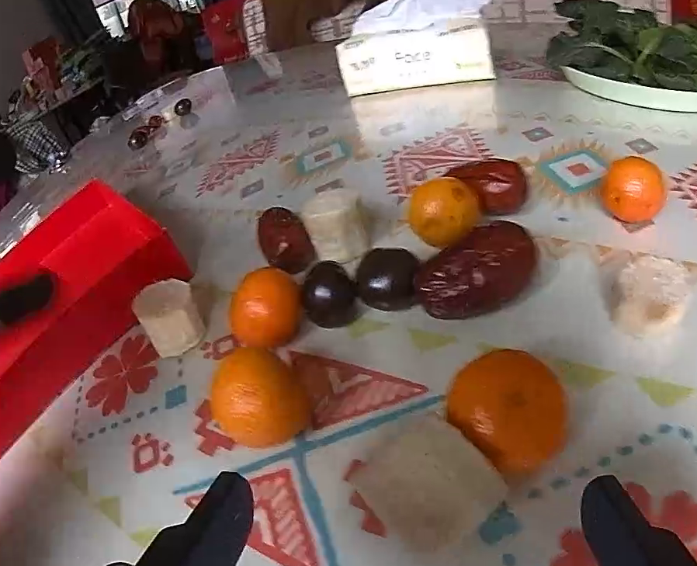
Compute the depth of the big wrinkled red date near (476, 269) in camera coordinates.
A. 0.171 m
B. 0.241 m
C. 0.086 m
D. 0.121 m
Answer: A
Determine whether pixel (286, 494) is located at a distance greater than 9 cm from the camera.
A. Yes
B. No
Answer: A
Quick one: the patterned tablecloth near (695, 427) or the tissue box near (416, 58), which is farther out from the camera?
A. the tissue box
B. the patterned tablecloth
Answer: A
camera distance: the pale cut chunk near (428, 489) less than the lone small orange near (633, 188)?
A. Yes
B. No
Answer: A
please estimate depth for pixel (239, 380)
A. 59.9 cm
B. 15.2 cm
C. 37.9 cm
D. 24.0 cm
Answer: B
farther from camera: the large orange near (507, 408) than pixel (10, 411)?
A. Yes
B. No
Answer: B
